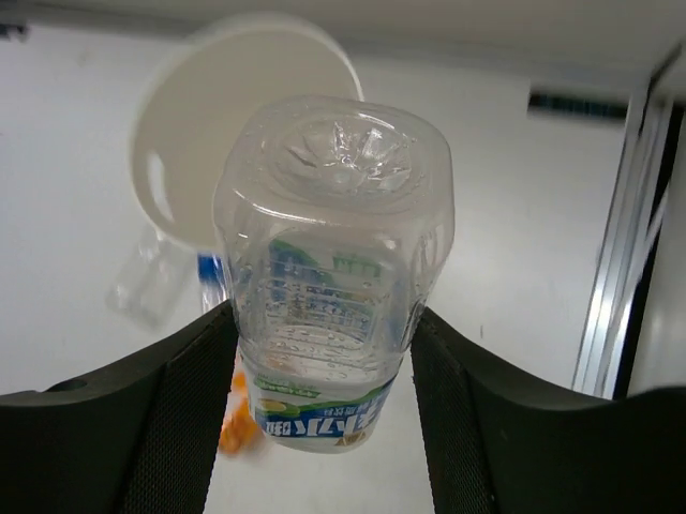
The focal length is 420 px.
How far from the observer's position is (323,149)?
0.516 ft

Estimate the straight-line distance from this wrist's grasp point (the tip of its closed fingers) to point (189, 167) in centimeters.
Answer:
28.5

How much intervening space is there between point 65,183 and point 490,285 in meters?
0.657

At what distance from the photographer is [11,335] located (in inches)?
24.49

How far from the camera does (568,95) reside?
514 mm

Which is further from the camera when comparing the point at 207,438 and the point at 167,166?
the point at 167,166

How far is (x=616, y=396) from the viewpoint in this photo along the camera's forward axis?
1.438 ft

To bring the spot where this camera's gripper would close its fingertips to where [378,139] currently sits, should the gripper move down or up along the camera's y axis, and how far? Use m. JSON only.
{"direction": "up", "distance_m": 0.061}

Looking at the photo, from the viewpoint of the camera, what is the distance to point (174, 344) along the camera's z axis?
0.102 metres

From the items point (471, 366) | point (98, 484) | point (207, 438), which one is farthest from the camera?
point (207, 438)

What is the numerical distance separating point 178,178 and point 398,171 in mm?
268

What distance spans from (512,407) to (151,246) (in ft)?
2.028

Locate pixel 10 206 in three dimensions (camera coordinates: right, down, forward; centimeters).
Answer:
(-54.6, -9.4, 68.0)

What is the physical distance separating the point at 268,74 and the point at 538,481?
381 mm

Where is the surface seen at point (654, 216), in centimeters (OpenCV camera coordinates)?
(36.0, -5.4, 48.0)

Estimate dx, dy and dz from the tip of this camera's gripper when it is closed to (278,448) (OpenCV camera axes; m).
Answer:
(-0.071, 0.203, 0.347)

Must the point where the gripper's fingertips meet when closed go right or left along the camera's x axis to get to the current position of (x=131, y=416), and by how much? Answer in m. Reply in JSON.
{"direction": "left", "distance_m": 0.030}

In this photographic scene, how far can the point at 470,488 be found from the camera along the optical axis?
0.266 ft

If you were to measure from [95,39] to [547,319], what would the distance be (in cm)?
83.2

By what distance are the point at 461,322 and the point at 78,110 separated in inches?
27.19

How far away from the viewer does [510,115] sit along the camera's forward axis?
0.524m

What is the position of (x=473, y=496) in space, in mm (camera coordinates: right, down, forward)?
(25, 45, 81)

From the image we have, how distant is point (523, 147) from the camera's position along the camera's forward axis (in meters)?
0.511

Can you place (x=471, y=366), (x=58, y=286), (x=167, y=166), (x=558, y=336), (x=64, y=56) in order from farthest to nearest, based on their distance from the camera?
1. (x=64, y=56)
2. (x=58, y=286)
3. (x=558, y=336)
4. (x=167, y=166)
5. (x=471, y=366)

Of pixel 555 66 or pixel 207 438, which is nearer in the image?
pixel 207 438

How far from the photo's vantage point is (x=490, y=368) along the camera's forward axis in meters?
0.088

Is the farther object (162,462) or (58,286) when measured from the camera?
(58,286)
